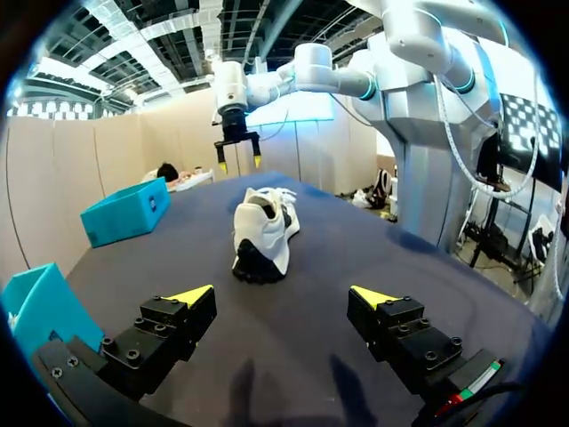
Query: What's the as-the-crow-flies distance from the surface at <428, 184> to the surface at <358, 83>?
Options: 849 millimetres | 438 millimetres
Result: 438 millimetres
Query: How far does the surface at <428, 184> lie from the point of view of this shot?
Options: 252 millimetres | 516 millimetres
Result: 516 millimetres
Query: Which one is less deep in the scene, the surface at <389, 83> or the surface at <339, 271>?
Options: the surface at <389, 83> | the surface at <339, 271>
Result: the surface at <339, 271>
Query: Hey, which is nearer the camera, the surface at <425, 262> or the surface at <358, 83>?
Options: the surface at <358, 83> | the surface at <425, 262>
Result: the surface at <425, 262>
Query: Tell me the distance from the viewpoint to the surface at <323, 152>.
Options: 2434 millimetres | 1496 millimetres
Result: 2434 millimetres
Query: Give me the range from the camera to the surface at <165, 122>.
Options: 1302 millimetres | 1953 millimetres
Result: 1953 millimetres
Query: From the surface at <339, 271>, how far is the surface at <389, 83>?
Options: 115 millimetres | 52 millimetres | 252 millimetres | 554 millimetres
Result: 554 millimetres
